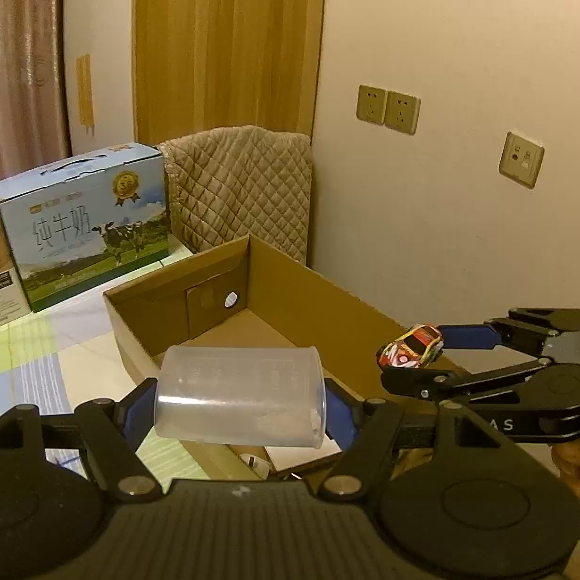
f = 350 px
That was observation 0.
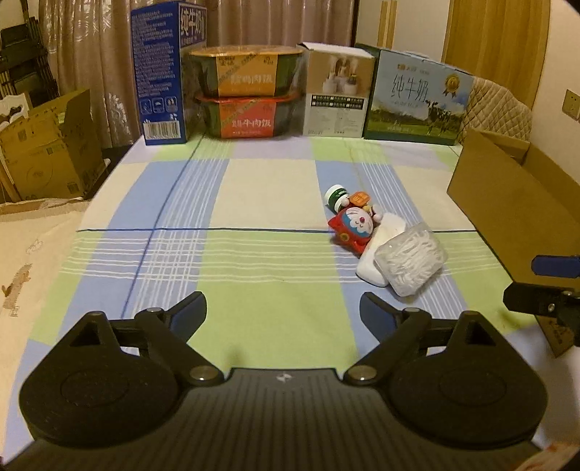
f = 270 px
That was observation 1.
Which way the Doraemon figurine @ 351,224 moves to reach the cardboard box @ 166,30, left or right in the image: left.
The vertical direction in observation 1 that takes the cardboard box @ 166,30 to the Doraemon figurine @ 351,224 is down.
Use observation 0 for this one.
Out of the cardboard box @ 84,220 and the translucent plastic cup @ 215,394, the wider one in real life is the cardboard box.
